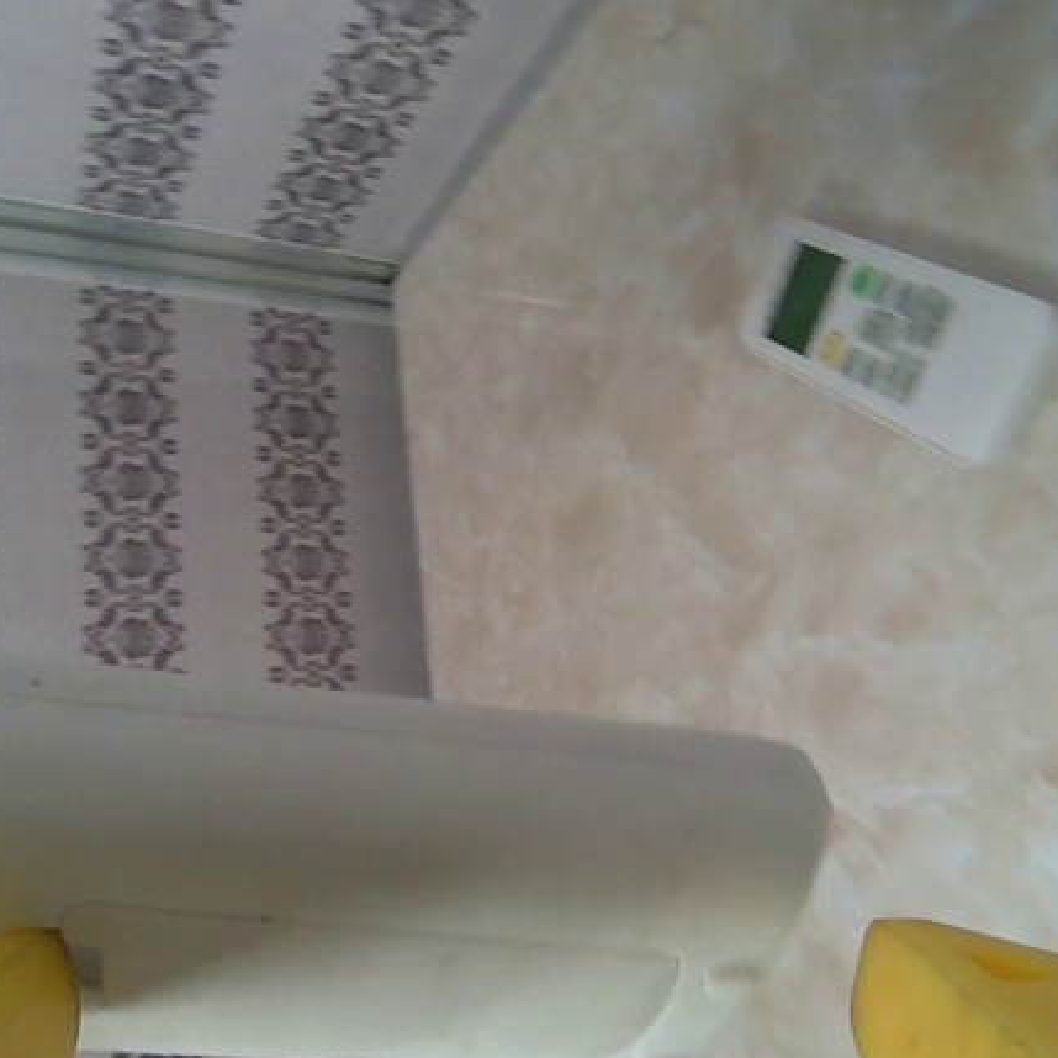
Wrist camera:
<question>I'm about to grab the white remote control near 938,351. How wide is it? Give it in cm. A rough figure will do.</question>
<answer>5cm</answer>
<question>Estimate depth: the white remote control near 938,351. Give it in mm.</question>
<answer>321mm</answer>
